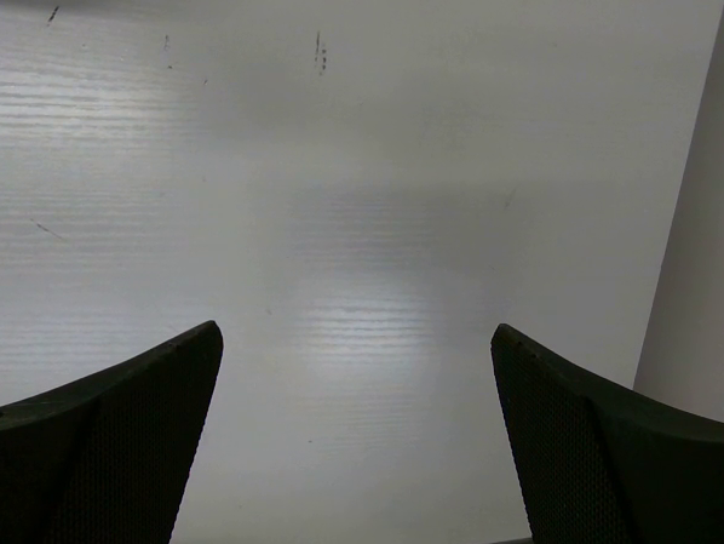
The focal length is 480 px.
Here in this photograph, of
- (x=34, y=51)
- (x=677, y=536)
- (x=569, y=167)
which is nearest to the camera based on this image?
(x=677, y=536)

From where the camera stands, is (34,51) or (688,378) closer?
(34,51)

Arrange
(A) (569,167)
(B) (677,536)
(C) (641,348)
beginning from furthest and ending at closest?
(C) (641,348) > (A) (569,167) > (B) (677,536)

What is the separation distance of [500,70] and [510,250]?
10.2 centimetres

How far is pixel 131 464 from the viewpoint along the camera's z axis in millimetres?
96

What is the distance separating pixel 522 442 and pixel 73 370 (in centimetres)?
24.1

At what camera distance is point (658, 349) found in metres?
0.336

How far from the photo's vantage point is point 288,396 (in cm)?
28.7

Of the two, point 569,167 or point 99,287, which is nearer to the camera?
point 99,287

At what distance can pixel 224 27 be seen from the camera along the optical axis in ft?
0.731

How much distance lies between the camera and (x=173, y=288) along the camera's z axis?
25.5cm

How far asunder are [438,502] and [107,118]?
314 mm

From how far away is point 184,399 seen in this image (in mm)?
122

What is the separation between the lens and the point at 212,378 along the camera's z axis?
143 mm

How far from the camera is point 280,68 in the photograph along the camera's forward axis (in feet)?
0.764

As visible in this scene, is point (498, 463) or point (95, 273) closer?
point (95, 273)

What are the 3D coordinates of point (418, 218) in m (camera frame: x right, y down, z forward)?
(0.032, -0.030, 0.270)

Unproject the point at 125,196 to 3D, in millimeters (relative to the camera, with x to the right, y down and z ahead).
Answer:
(-117, -37, 236)

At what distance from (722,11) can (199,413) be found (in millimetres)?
344

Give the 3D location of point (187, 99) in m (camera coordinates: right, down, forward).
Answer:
(-0.084, -0.083, 0.229)

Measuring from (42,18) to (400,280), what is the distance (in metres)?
0.210

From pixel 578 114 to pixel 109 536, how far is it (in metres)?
0.286

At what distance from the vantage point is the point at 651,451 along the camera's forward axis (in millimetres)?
62
